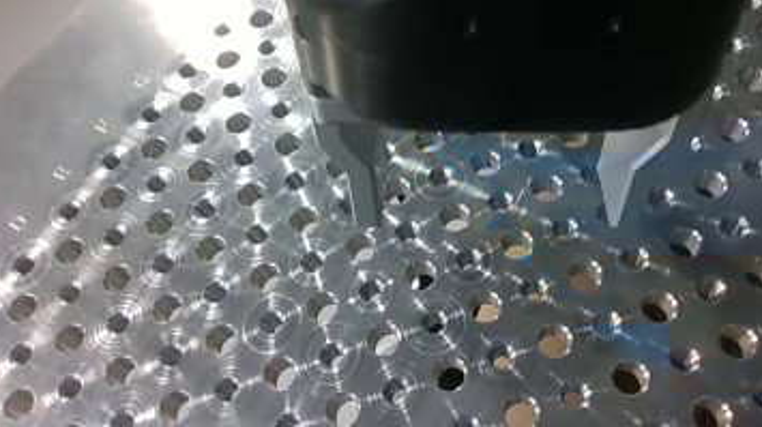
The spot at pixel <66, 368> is 0.0 cm above the tabletop.
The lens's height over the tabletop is 17.0 cm.
